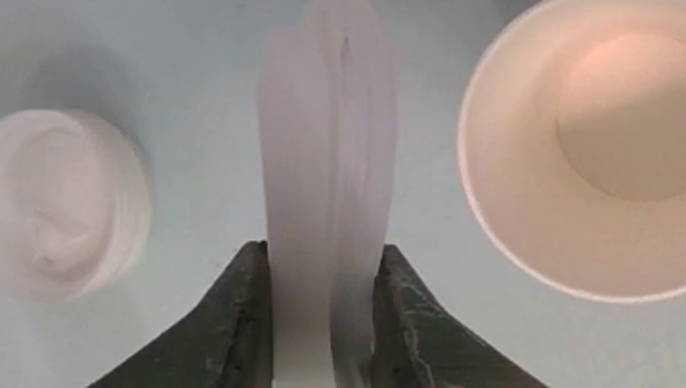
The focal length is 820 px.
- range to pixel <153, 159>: 15.9 inches
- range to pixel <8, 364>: 18.6 inches
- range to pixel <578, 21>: 9.7 inches
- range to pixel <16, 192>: 15.9 inches
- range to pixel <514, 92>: 10.4 inches
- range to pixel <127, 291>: 16.8 inches
